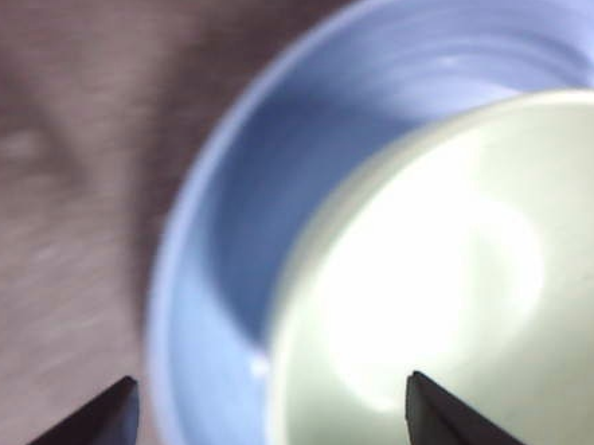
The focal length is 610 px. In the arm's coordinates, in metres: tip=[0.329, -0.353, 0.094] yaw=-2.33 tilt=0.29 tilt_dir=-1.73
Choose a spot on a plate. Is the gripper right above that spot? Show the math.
Plate: at (239, 258)
Where the gripper would land: (270, 376)
Error right in the image ≈ 0.003 m
Error up in the image ≈ 0.015 m
Image right, in the arm's axes = (cos(yaw), sin(yaw)) = (cos(-2.33), sin(-2.33)) = (-0.688, -0.725)
Image up, in the arm's axes = (-sin(yaw), cos(yaw)) = (0.725, -0.688)
Move = error right * image right + error up * image up = 0.003 * (-0.688, -0.725) + 0.015 * (0.725, -0.688) = (0.009, -0.012) m
Goal = tip + move = (0.329, -0.353) + (0.009, -0.012) = (0.338, -0.365) m
Distance to move = sqrt(0.009^2 + (-0.012)^2) = 0.015 m
Lined up (within 0.02 m)? 0.015 < 0.02, so yes
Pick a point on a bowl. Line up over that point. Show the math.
Bowl: at (493, 327)
Where the gripper would land: (270, 376)
Error right in the image ≈ 0.092 m
Error up in the image ≈ -0.016 m, after correcting for the viewing angle (in raw pixels, the point is above the landing spot)
Image right, in the arm's axes = (cos(yaw), sin(yaw)) = (cos(-2.33), sin(-2.33)) = (-0.688, -0.725)
Image up, in the arm's axes = (-sin(yaw), cos(yaw)) = (0.725, -0.688)
Move = error right * image right + error up * image up = 0.092 * (-0.688, -0.725) + (-0.016) * (0.725, -0.688) = (-0.075, -0.056) m
Goal = tip + move = (0.329, -0.353) + (-0.075, -0.056) = (0.254, -0.409) m
Distance to move = sqrt((-0.075)^2 + (-0.056)^2) = 0.094 m
Lined up before moving (within 0.02 m)? 0.094 >= 0.02, so no
